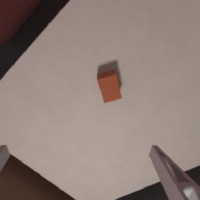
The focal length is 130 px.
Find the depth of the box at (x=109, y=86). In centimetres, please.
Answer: 31.5 cm
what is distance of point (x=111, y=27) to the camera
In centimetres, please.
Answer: 30.5 cm
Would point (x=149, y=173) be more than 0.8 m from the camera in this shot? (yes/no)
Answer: No
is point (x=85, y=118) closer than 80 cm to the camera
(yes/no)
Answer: Yes
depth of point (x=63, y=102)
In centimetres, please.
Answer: 38.3 cm
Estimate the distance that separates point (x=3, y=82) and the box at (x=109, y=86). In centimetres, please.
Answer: 30.0 cm
